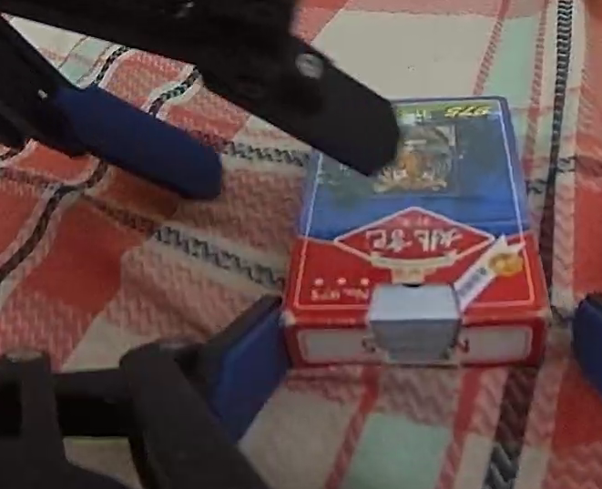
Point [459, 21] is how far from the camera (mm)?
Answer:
approximately 274 mm
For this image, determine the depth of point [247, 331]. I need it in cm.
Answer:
approximately 12.0 cm
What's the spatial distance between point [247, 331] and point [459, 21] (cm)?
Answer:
approximately 20.5 cm
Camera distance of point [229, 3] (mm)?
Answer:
approximately 91 mm
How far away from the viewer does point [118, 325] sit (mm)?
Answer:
approximately 175 mm
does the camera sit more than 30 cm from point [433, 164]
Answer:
no
